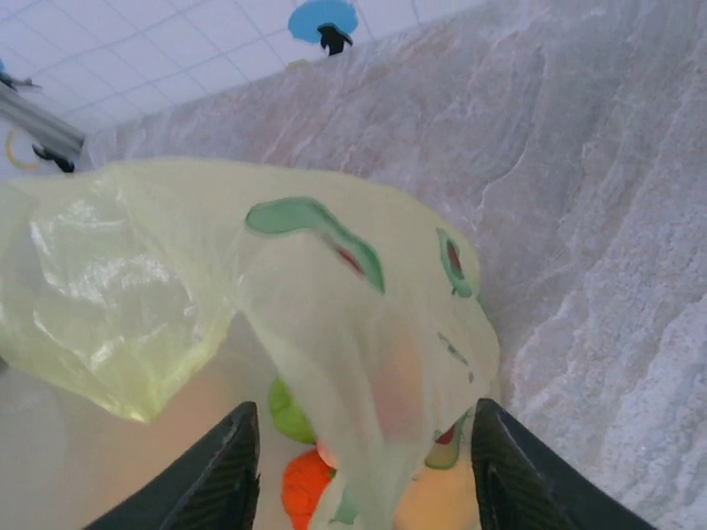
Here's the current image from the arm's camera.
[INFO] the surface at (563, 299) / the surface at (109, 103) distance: 0.74 m.
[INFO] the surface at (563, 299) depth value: 0.31 m.
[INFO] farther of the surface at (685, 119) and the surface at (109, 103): The surface at (109, 103).
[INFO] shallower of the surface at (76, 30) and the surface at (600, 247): The surface at (600, 247).
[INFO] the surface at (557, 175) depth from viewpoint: 0.35 m.
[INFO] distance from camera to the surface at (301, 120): 0.51 m.
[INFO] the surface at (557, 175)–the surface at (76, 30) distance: 0.62 m.
